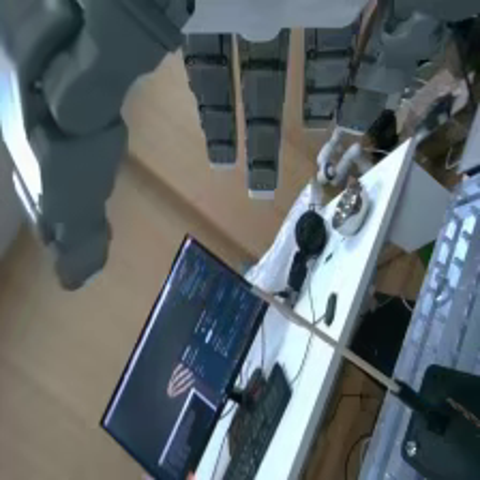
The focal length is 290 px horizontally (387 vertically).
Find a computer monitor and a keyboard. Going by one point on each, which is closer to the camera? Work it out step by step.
Computer monitor: at (193, 365), depth: about 94.8 cm
Keyboard: at (260, 423), depth: about 76.8 cm
Comparison: 76.8 < 94.8
Answer: keyboard
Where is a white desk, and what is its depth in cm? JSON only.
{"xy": [311, 401], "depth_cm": 60.2}
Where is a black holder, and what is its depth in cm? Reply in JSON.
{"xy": [442, 412], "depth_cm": 23.6}
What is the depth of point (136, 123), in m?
2.650
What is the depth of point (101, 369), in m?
2.595
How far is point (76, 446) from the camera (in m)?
2.506
